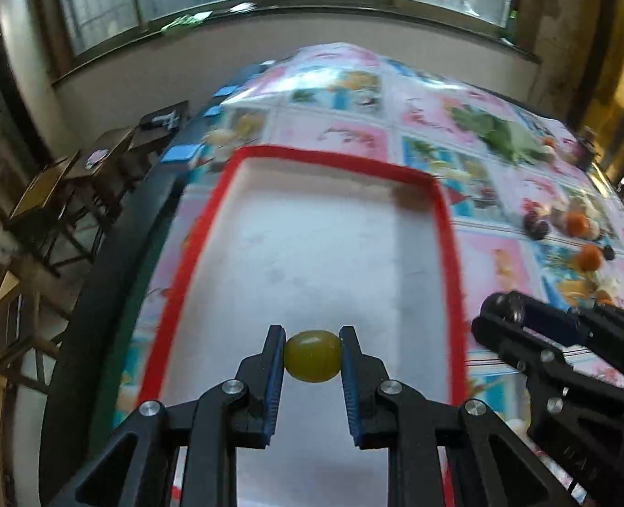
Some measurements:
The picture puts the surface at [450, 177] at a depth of 11.5 in.
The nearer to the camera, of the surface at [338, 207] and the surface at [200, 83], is the surface at [338, 207].
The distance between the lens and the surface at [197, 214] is 9.8 in.
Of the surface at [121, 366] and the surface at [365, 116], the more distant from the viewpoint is the surface at [365, 116].
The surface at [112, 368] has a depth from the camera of 6.8 in.
